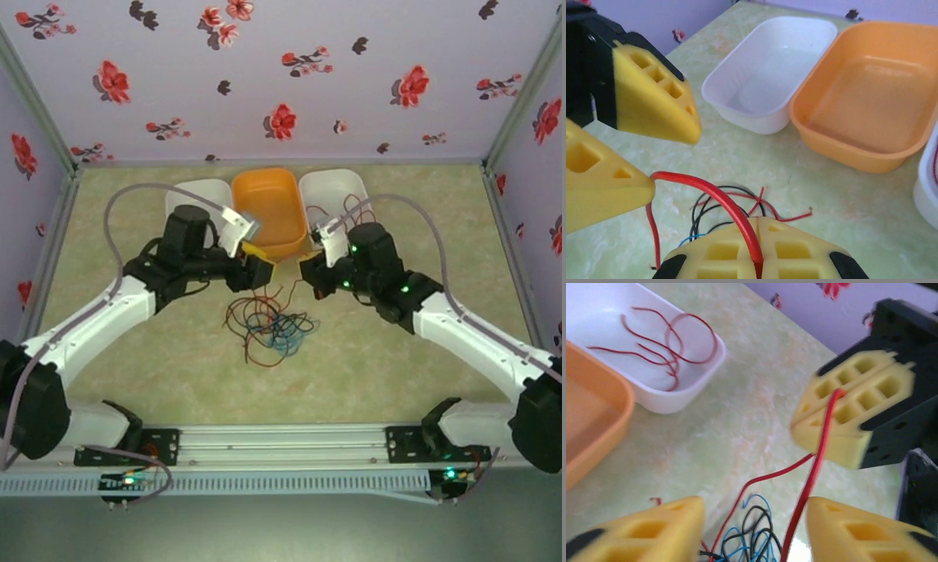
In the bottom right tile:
the white tray at (683,392) left-right offset	Left 91 millimetres
TCP to the white tray at (683,392) along tool axis	197 millimetres
